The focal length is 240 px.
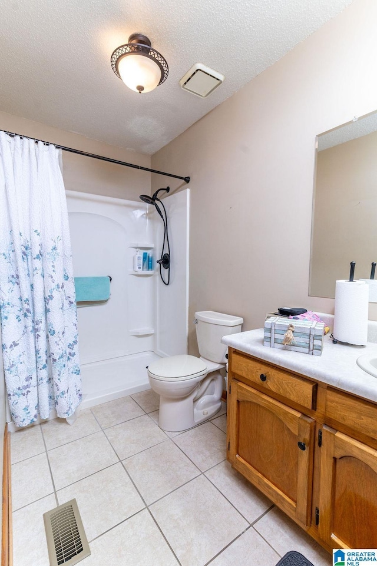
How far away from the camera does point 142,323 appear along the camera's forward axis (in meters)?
2.93

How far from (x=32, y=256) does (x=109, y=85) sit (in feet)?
4.33

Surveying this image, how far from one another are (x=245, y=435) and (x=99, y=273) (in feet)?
6.75

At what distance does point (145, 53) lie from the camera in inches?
51.0

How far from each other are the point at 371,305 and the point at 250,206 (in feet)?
3.13

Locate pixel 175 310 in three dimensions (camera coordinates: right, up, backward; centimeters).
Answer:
(-13, -29, -256)

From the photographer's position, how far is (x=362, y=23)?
116 centimetres

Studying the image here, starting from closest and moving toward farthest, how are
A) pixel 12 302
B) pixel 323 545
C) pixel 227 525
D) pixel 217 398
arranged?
1. pixel 323 545
2. pixel 227 525
3. pixel 12 302
4. pixel 217 398

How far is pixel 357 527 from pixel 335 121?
1.72m

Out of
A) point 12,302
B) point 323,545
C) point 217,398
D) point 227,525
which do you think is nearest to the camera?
point 323,545

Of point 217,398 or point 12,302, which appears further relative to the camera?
point 217,398

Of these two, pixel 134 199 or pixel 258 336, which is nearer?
pixel 258 336

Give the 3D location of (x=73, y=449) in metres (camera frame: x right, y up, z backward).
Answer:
(-0.73, -1.07, -1.57)

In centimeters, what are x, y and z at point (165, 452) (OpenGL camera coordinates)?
(-15, -106, -153)

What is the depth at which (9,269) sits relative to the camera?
161 centimetres

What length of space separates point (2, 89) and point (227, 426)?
8.95 feet

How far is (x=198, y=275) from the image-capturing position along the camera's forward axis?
7.39ft

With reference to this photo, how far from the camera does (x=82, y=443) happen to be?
1620 millimetres

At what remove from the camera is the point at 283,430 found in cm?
102

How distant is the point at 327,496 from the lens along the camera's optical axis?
86 cm

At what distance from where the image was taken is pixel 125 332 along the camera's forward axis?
280cm

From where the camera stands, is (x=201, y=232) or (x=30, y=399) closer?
(x=30, y=399)

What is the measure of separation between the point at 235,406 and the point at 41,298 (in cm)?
143
